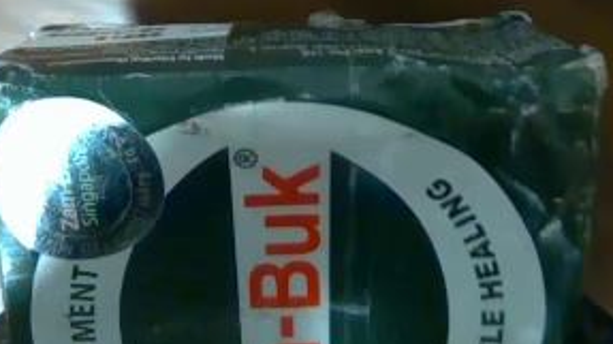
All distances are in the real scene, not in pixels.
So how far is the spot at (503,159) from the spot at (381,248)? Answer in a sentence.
I get 1.5 cm.

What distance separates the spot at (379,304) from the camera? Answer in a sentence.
That's 7.4 cm.

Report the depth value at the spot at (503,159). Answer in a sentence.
The spot at (503,159) sits about 6.8 cm away.

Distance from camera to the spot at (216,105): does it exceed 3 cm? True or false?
True

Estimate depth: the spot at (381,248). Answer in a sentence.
The camera is 7.2 cm from the spot at (381,248).

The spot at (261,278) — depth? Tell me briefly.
7.3 cm.

